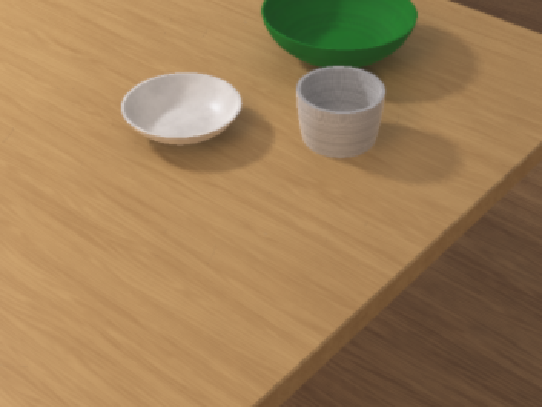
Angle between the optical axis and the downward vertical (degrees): 51
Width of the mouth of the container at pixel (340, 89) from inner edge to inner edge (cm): 8.6
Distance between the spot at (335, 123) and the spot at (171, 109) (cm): 20.6
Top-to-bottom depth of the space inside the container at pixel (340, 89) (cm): 5.8
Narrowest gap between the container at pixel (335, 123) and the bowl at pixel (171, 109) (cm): 6.2
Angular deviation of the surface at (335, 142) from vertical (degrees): 8
